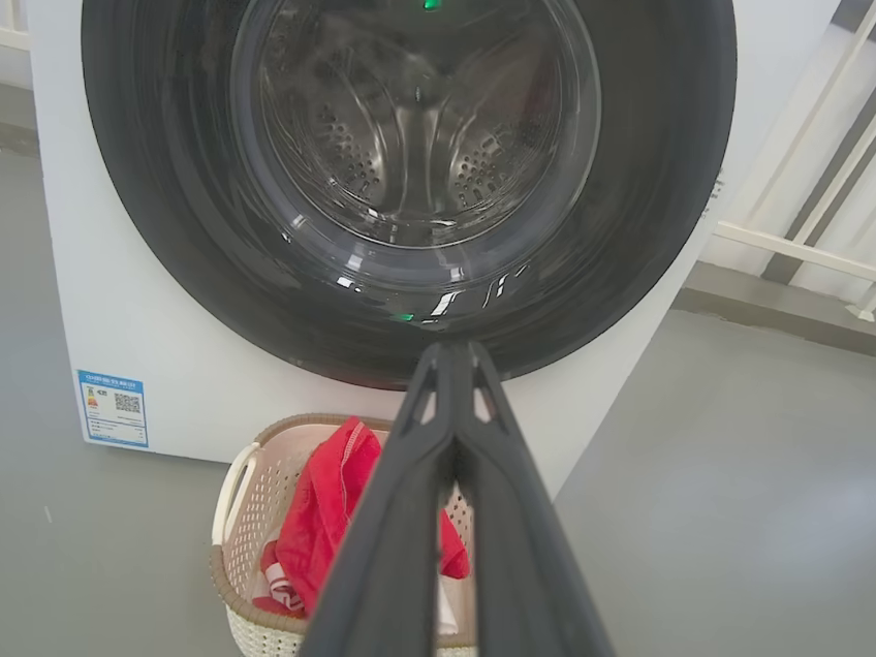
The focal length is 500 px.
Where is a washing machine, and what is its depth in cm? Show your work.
Pixel: (405, 118)
Edge pixels: (47, 202), (723, 202)
Span in pixels = 723 - 47 = 676 px
True span ≈ 60.6 cm
Distance = focal length × true span / span in pixels = 500 × 60.6 / 676 = 44.8 cm
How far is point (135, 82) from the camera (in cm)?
35.1
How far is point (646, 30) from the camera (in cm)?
37.5
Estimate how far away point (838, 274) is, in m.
1.543
